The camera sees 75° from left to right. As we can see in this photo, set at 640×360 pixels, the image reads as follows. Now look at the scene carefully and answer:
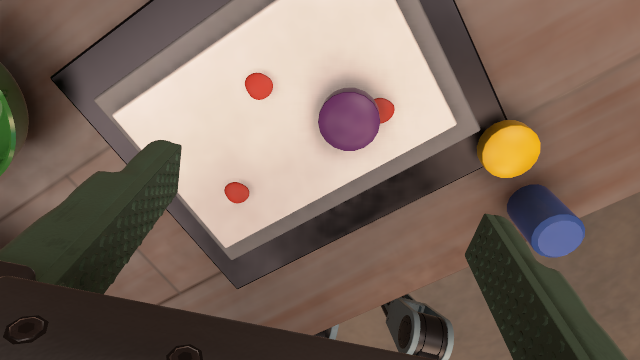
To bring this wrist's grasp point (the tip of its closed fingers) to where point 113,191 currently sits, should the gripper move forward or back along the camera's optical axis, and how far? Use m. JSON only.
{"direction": "back", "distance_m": 0.045}

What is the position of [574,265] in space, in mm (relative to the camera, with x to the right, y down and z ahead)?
(796, 267, 1298)

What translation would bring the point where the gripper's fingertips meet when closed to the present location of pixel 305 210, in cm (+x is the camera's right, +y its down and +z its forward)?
(-1.5, 1.5, 16.9)

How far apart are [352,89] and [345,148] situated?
0.04m

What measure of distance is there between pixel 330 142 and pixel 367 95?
3.8cm

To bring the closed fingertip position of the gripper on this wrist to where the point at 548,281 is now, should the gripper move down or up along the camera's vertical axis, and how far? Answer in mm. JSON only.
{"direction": "down", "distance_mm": 21}

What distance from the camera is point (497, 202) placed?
32.8 centimetres

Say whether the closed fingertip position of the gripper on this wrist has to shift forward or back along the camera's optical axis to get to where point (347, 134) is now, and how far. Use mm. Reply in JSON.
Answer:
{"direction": "forward", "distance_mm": 114}

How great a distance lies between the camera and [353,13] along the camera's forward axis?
253mm

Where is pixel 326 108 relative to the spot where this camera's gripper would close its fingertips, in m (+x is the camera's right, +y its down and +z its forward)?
(0.000, -0.053, 0.110)

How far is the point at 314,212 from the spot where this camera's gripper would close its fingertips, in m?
0.17

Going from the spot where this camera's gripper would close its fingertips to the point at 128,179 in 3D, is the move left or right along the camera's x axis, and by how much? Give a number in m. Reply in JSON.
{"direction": "left", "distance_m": 0.057}

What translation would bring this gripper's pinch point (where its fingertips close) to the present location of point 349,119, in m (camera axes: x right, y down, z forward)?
(0.015, -0.047, 0.110)

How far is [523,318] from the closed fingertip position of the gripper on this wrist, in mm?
71

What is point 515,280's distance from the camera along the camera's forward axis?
0.12 m

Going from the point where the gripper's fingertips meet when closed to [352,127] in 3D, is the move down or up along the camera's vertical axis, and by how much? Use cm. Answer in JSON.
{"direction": "up", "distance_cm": 4.2}

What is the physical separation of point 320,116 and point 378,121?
37 mm

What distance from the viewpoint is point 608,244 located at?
1261 millimetres

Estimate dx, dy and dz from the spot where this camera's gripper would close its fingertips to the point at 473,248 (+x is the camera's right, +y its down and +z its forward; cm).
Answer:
(5.3, 1.7, 0.0)

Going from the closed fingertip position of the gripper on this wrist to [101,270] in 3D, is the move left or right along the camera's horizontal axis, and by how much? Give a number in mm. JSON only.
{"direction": "left", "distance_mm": 56}
